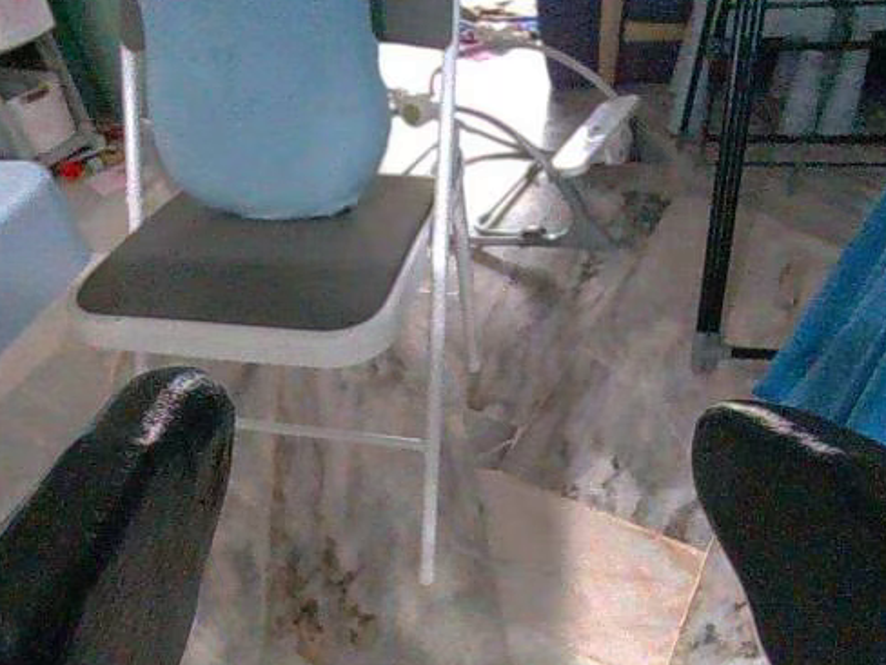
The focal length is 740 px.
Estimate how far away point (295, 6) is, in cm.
84.7
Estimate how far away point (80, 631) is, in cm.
6.1
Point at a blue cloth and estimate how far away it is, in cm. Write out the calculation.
Position in the image: (267, 97)
Endpoints: (148, 89), (376, 62)
Size in the image = sqrt((376 - 148)^2 + (89 - 62)^2) = 230 px
Physical size ≈ 27.7 cm
Depth = focal length * physical size / size in the image = 740 * 27.7 / 230 = 89.1 cm
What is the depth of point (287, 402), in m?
1.225
